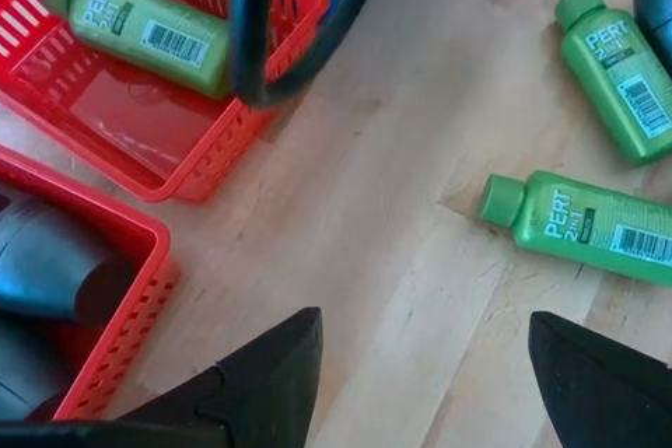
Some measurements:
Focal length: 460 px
Query: If something is placed just left of the small bottle at (28,259) in the picture, is it on the side of the small bottle at (28,259) that faces the green PERT bottle at (576,221)?
Result: No.
Query: With the photo rotated by one half turn, is the small bottle at (28,259) to the right or left of the green PERT bottle at (576,221)?
Result: Right.
